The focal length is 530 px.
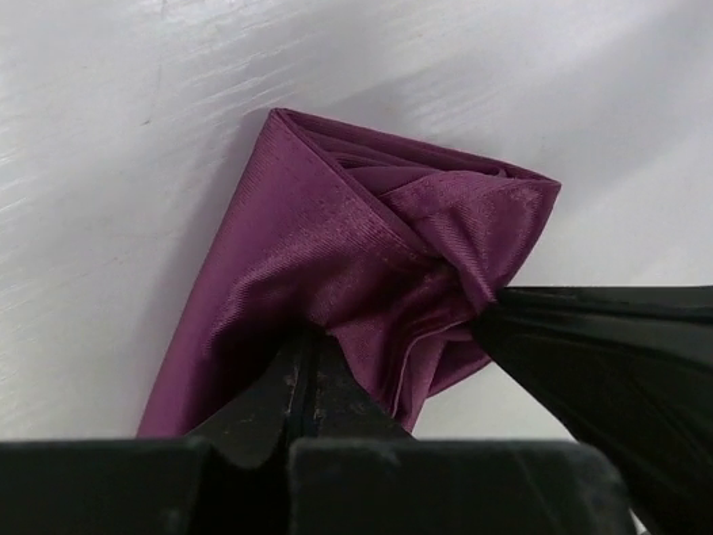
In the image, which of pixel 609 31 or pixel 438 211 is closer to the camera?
pixel 438 211

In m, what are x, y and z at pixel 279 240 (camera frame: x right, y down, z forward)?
(-0.017, -0.006, 0.116)

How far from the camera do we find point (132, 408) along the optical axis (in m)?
0.136

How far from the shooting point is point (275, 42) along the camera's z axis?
119 mm

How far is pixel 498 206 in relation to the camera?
0.420 ft

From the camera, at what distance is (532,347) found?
116 mm

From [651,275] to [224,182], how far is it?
0.614ft

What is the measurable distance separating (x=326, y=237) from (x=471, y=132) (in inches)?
2.49

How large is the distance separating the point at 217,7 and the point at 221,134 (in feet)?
0.086

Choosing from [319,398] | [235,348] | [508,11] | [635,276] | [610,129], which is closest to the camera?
[319,398]

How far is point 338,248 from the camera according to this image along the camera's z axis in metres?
0.118

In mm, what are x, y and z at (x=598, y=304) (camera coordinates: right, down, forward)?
(50, 8, 110)

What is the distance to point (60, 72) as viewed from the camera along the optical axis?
10.2cm

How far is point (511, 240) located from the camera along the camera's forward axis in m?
0.132

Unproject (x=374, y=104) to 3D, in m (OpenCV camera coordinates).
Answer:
(0.005, -0.041, 0.137)

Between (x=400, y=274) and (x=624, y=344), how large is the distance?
48mm

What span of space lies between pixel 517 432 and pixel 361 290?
13.9cm

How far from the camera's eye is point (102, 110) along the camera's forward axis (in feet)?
0.353

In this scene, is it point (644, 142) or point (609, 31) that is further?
point (644, 142)

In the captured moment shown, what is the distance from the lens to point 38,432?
0.414 ft

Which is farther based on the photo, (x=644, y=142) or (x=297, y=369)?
(x=644, y=142)

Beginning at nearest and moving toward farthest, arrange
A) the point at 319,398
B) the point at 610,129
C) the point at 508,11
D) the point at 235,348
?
the point at 319,398 < the point at 235,348 < the point at 508,11 < the point at 610,129
